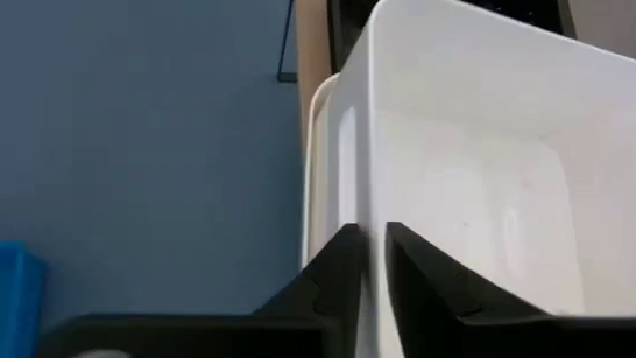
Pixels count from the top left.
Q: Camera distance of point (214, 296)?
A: 36.7 cm or so.
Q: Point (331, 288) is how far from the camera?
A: It's 6.6 cm away.
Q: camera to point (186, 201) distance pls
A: Point (186, 201) sits about 38.2 cm away.
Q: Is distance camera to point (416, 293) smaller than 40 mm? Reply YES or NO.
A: NO
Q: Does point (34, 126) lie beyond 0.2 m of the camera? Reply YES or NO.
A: YES
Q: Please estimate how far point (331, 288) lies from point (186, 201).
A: The distance is about 34.3 cm.
